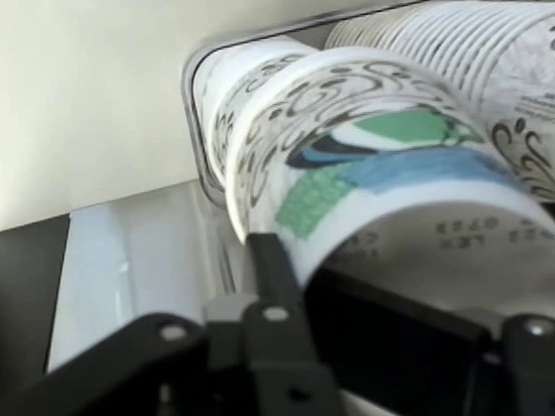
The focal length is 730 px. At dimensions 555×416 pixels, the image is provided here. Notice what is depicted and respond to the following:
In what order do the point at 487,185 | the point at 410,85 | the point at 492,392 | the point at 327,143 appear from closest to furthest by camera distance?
the point at 492,392, the point at 487,185, the point at 327,143, the point at 410,85

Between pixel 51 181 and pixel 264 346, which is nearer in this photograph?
pixel 264 346

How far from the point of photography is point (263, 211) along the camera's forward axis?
193 mm

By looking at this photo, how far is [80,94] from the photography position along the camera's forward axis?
1.709 feet

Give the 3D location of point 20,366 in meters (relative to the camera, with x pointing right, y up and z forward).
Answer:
(-0.120, -0.075, 0.327)

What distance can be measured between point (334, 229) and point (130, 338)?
0.194ft

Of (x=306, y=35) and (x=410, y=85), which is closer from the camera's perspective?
(x=410, y=85)

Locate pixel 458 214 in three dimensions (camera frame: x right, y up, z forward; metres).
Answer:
(0.037, -0.001, 0.161)

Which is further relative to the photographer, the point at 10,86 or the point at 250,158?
the point at 10,86

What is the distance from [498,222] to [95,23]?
41.0 cm

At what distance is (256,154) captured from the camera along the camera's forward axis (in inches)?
8.64

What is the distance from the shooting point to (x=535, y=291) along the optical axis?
17.0 centimetres

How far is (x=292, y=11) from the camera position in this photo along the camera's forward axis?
21.11 inches

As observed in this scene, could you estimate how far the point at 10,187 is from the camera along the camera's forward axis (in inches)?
20.90

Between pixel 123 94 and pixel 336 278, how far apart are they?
1.342 feet

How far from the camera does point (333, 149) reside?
0.188m

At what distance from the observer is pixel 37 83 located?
1.678 feet

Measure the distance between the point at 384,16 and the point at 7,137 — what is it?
277 mm

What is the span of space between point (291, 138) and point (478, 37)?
0.187m

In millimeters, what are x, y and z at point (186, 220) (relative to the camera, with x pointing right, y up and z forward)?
(-61, -9, 482)

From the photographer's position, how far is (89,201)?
548 mm

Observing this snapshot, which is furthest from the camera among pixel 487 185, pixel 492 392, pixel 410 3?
pixel 410 3

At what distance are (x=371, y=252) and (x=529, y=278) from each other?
35mm
